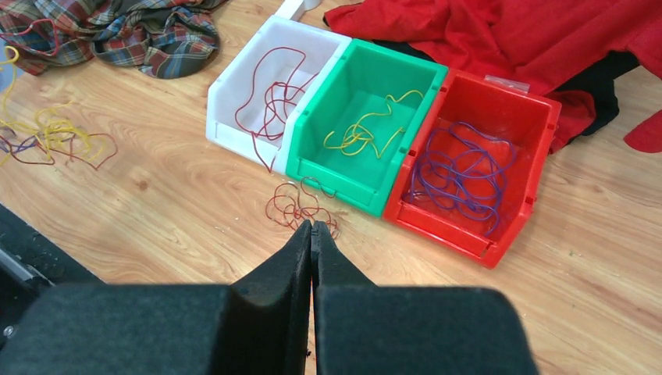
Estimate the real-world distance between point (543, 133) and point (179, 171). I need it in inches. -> 16.7 in.
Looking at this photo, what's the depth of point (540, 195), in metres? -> 0.380 m.
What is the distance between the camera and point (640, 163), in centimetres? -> 38.6 cm.
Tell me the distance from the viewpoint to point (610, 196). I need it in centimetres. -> 37.2 cm.
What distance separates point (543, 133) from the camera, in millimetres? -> 327 mm.
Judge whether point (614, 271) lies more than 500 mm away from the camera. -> No.
